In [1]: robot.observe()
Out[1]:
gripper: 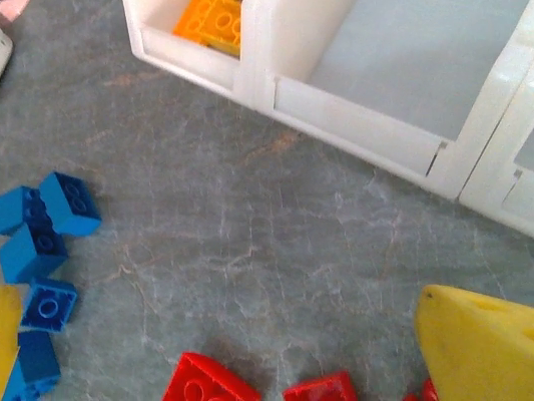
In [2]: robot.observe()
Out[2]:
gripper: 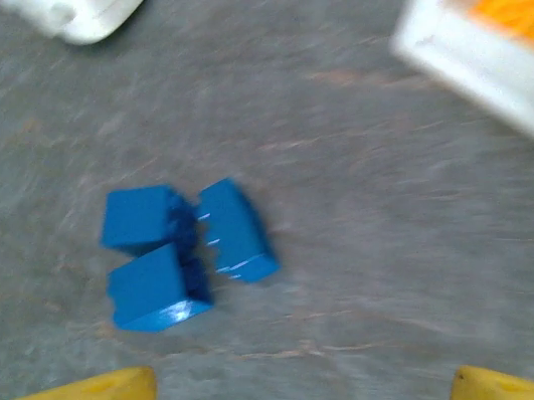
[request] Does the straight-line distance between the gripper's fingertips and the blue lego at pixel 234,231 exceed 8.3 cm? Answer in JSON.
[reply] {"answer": true}
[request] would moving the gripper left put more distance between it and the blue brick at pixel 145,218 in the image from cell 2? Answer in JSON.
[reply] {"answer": false}
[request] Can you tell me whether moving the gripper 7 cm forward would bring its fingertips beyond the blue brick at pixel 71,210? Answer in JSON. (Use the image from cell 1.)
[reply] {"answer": false}
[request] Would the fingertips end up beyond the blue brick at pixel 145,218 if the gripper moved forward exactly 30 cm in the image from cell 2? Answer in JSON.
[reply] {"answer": true}
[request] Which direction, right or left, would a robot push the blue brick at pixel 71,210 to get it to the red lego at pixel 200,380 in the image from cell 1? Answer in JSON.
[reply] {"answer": "right"}
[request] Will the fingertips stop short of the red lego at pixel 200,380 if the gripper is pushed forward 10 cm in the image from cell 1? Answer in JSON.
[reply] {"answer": false}
